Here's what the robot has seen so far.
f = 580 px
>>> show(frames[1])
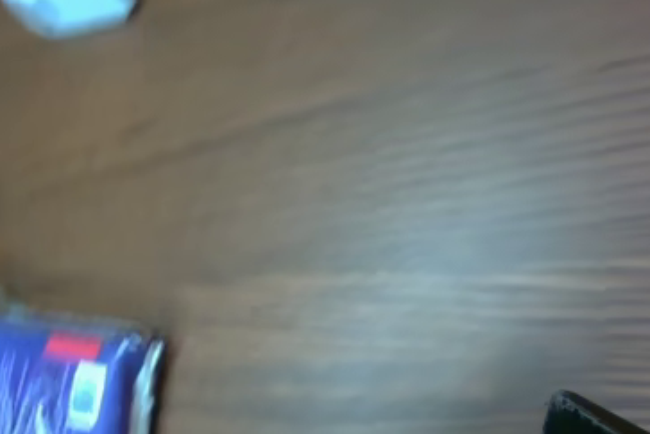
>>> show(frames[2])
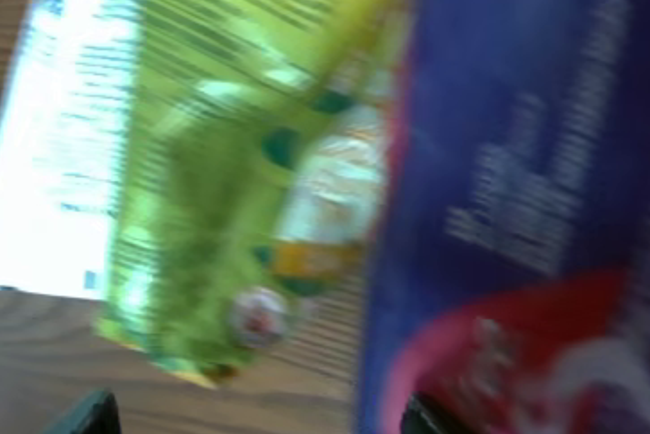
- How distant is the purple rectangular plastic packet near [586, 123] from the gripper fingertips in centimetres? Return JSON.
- {"estimate_cm": 6.5}
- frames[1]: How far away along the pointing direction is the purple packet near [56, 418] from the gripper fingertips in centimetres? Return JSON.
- {"estimate_cm": 18.8}
